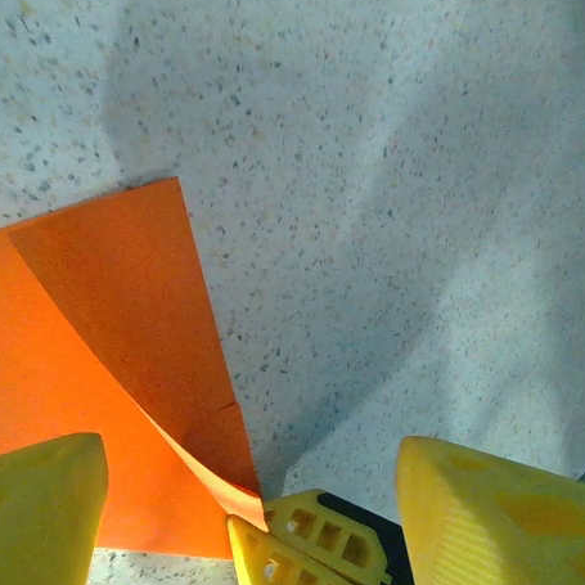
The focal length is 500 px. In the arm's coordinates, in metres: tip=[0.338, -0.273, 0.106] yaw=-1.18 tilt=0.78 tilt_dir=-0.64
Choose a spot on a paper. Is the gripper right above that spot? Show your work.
Paper: at (63, 343)
Spot straight below the gripper: (65, 358)
Gap right in the image ≈ -0.001 m
Gap up in the image ≈ 0.005 m
Image right, in the arm's axes = (cos(yaw), sin(yaw)) = (cos(-1.18), sin(-1.18)) = (0.381, -0.925)
Image up, in the arm's axes = (-sin(yaw), cos(yaw)) = (0.925, 0.381)
Move = gap right × image right + gap up × image up = -0.001 × (0.381, -0.925) + 0.005 × (0.925, 0.381) = (0.004, 0.003) m
New position = tip + move = (0.338, -0.273) + (0.004, 0.003) = (0.342, -0.270) m
Distance to move = √(0.004² + 0.003²) = 0.005 m
Lined up (within 0.02 m)? 0.005 < 0.02, so yes
